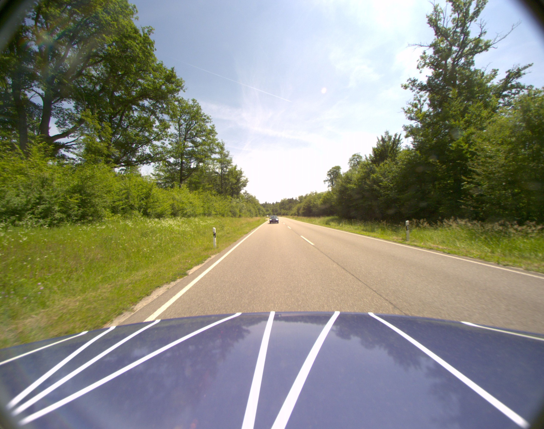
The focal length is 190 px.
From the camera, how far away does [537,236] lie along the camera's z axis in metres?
7.83

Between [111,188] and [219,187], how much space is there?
39906 mm

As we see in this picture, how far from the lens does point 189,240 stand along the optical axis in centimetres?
1293

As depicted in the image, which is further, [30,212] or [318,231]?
[318,231]

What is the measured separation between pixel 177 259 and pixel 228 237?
27.2 feet

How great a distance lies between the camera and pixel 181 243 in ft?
35.8

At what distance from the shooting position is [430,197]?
56.1 ft

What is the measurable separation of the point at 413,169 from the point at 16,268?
26.3 meters

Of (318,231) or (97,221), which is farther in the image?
(318,231)

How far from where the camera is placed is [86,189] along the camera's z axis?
9.61 m

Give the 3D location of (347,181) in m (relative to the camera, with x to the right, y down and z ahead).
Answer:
(12.15, -5.79, 31.15)

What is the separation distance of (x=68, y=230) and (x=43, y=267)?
313 centimetres

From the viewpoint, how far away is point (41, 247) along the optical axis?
6.19 meters

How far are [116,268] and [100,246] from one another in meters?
1.63

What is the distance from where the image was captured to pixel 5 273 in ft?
16.1

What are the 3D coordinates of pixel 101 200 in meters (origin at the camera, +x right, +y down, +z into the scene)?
(-9.42, -0.88, 10.50)

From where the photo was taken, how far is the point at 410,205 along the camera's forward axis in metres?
18.3

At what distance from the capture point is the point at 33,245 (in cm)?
615

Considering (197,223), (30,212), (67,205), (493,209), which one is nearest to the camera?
(30,212)

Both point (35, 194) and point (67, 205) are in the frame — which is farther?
point (67, 205)

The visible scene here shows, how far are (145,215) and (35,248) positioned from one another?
28.4ft

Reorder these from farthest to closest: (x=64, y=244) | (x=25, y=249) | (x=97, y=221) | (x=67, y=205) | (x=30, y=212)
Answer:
(x=97, y=221)
(x=67, y=205)
(x=30, y=212)
(x=64, y=244)
(x=25, y=249)

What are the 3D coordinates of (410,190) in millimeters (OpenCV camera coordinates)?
(14481, -2806, 20131)
